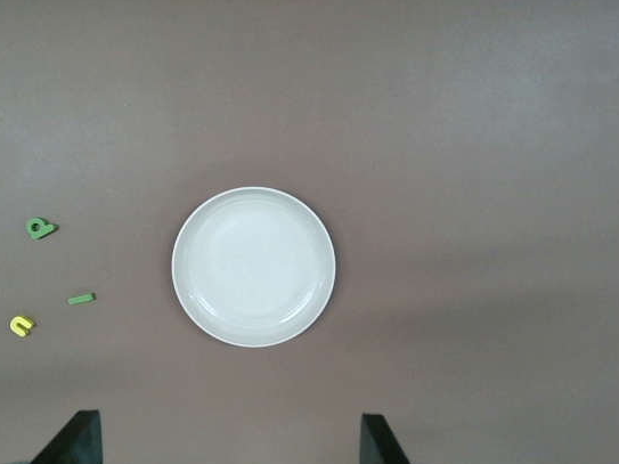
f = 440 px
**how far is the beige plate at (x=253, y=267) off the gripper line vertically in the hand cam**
0.009 m up

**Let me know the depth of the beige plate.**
0.555 m

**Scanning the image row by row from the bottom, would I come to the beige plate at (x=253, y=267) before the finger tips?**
no

